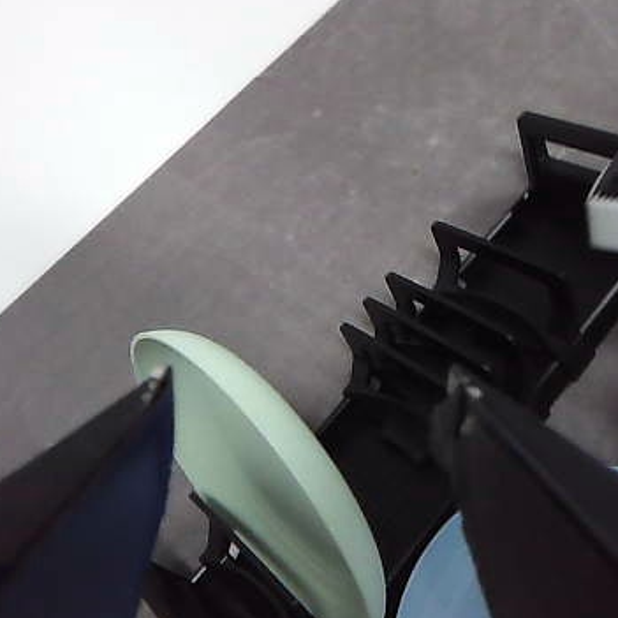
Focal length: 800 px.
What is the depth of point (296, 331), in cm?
63.1
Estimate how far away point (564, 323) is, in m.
0.496
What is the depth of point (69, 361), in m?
0.719
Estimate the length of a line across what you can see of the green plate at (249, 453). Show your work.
Actual size ~ 18.0 cm
Edge pixels: (137, 336), (385, 601)
Size in pixels = sqrt((385 - 137)**2 + (601 - 336)**2) = 363 px
